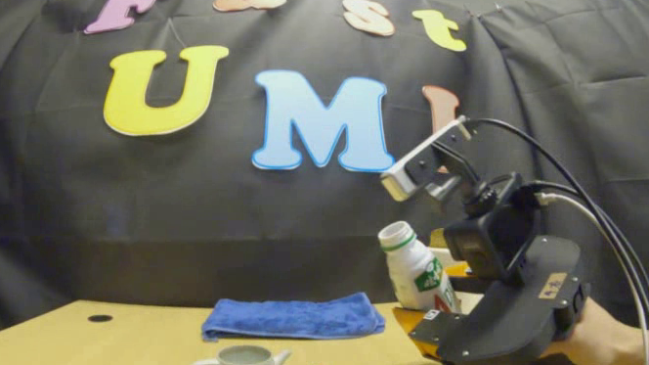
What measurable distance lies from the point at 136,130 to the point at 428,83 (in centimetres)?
89.0

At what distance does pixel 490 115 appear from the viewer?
981mm

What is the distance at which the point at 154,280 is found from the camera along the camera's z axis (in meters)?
0.659

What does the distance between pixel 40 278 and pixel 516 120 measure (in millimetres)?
1645

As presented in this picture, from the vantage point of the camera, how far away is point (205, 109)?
2.515 ft

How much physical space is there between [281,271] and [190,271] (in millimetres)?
228

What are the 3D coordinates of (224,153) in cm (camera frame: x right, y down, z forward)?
(-24.7, -8.9, 75.2)

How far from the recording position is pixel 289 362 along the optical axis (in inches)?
15.62

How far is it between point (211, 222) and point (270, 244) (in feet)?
0.509

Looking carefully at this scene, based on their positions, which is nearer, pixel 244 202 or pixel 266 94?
pixel 244 202

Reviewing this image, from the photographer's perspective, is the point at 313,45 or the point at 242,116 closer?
the point at 242,116

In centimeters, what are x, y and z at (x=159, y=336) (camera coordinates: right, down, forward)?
(-31.2, 32.0, 46.2)

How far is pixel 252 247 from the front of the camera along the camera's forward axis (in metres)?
0.719

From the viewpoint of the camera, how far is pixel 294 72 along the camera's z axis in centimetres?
85.4

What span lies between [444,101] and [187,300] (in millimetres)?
1017

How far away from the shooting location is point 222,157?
0.749m

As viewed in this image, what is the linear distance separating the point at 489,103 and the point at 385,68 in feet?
1.344

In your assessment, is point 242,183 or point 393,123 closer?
point 242,183

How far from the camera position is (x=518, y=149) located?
0.935 metres

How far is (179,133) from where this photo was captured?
73.9 cm

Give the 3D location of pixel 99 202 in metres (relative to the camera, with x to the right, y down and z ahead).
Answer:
(-0.573, 0.031, 0.650)
